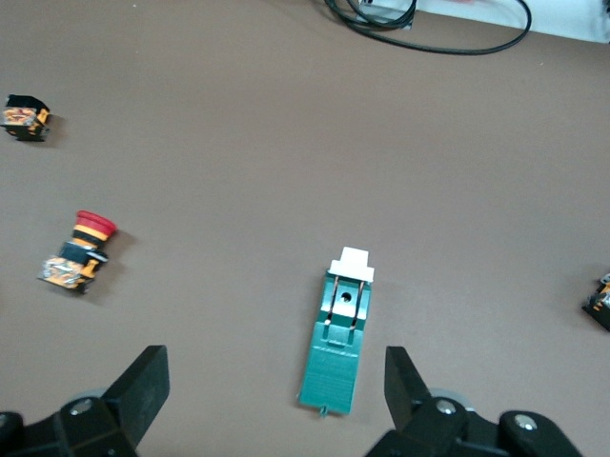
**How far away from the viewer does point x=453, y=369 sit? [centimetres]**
33.6 cm

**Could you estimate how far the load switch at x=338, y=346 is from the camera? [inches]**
12.4 in

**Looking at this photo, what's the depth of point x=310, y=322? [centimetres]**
35.2 cm

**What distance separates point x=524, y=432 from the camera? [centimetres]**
9.3 cm

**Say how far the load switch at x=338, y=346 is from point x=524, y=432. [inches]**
9.0 in

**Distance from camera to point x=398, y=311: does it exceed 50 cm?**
no

